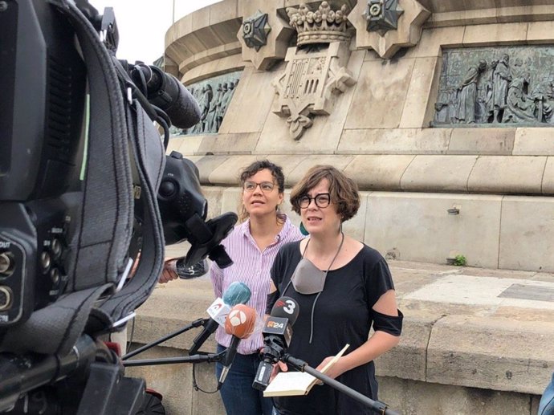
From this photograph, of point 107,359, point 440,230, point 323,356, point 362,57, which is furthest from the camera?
point 362,57

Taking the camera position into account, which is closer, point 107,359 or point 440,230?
point 107,359

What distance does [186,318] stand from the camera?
5.04 metres

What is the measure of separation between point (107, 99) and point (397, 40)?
8.64 meters

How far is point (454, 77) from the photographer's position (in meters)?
9.62

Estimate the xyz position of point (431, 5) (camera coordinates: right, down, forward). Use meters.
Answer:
(1.92, -2.51, 9.62)

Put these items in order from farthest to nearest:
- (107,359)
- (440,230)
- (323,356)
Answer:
(440,230) → (323,356) → (107,359)

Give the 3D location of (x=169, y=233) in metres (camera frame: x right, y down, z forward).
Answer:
(-0.27, 0.06, 1.95)

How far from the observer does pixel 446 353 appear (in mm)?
4051

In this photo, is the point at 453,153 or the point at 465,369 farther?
the point at 453,153

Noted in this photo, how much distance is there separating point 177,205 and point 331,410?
155 centimetres

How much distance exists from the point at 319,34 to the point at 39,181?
930cm

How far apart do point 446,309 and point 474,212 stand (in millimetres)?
3682

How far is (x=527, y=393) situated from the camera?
383 cm

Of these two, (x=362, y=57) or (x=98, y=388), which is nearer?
(x=98, y=388)

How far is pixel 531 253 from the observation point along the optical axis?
8.08 m

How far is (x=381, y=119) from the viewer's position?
32.0ft

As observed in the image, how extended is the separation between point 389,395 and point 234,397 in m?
0.98

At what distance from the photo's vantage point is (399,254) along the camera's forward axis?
8797 mm

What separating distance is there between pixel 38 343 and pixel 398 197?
308 inches

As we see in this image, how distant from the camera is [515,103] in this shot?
9086mm

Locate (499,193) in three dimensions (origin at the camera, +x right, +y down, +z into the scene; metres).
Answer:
(2.43, -0.15, 8.51)

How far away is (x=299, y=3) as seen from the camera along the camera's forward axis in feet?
34.8
